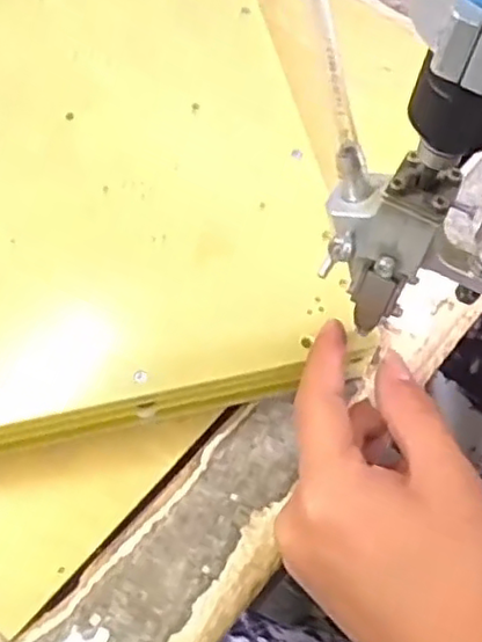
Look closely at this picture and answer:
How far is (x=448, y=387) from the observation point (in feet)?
1.602

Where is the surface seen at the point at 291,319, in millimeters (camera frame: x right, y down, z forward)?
(21, 0, 305)

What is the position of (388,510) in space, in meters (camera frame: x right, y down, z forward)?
(0.048, 0.062, 0.237)

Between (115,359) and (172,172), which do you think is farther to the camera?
(172,172)

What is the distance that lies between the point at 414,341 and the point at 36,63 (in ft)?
0.728

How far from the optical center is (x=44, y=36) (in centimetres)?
37.1

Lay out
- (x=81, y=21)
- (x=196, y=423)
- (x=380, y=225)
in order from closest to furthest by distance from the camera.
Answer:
(x=380, y=225), (x=196, y=423), (x=81, y=21)

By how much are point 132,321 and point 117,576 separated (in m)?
0.099

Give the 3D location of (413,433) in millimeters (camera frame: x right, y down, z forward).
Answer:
(63, 41, 265)

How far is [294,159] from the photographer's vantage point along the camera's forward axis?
13.32 inches

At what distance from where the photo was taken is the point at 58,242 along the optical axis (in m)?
0.314

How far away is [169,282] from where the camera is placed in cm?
30.9

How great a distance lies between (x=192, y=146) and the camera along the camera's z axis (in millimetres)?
346

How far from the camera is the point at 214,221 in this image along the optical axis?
0.327m

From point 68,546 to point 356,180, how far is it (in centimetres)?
17.7

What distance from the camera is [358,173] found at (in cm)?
24.1

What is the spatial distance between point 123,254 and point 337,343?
0.099 m

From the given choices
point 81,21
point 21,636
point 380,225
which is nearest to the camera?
point 380,225

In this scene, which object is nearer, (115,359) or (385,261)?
(385,261)

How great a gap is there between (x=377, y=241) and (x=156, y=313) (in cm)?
10.0

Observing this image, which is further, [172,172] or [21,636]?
[172,172]

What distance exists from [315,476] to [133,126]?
19.1 centimetres

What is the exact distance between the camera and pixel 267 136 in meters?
0.347
